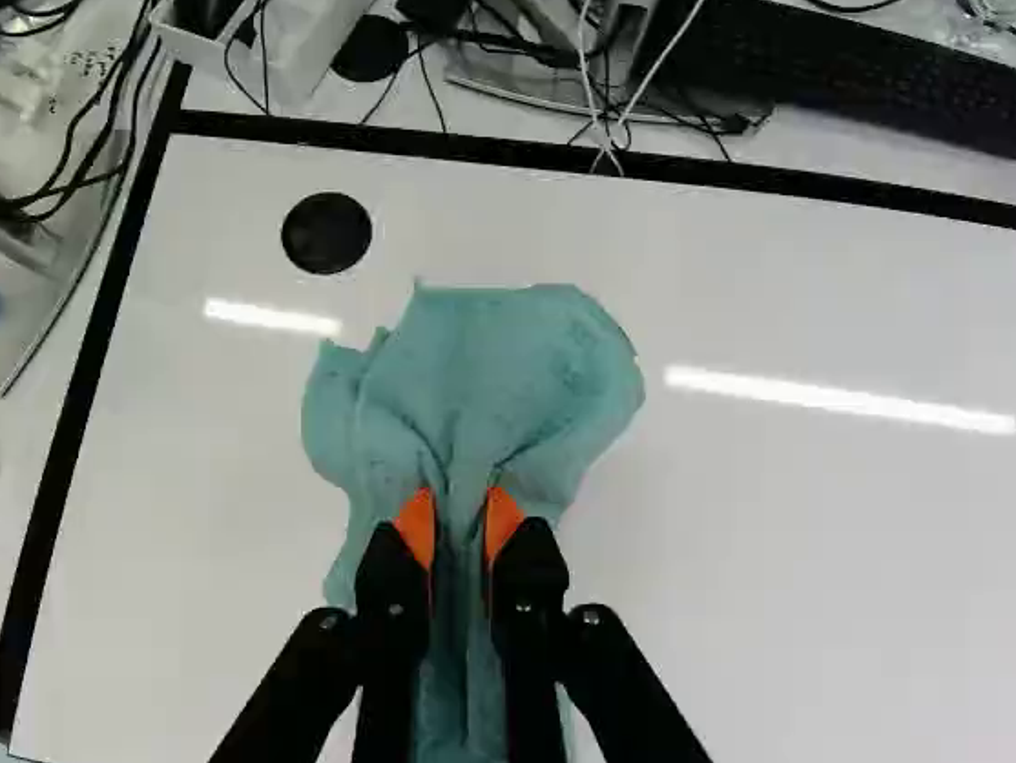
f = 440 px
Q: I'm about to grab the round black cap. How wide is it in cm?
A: 8.9
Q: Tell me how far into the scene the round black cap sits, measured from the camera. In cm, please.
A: 42.4
